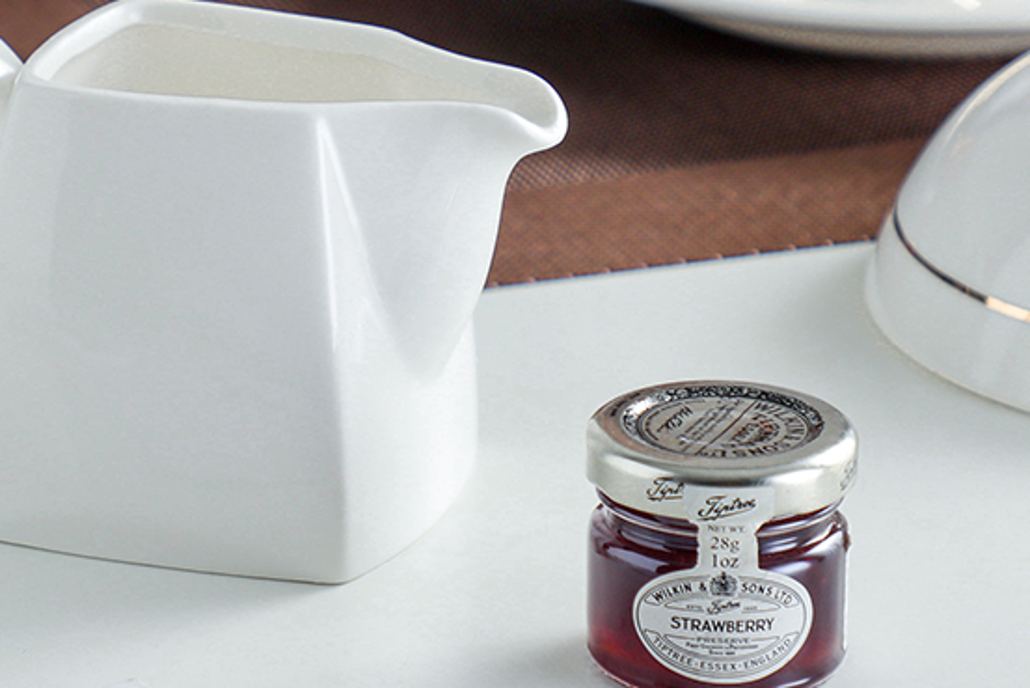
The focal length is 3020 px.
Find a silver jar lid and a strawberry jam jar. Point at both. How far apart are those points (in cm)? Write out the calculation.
Silver jar lid: pixel (719, 446), depth ~ 47.1 cm
Strawberry jam jar: pixel (718, 539), depth ~ 46.3 cm
Offset across the image ~ 1.3 cm
Depth offset = 47.1 - 46.3 = 0.8 cm
Total distance = sqrt(offset across the image**2 + depth offset**2) = sqrt(1.3**2 + 0.8**2) = 1.5 cm
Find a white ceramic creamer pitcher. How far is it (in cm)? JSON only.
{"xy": [215, 280], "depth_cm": 49.3}
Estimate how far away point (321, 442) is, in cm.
49.7
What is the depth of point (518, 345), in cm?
59.4
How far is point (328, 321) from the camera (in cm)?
49.3
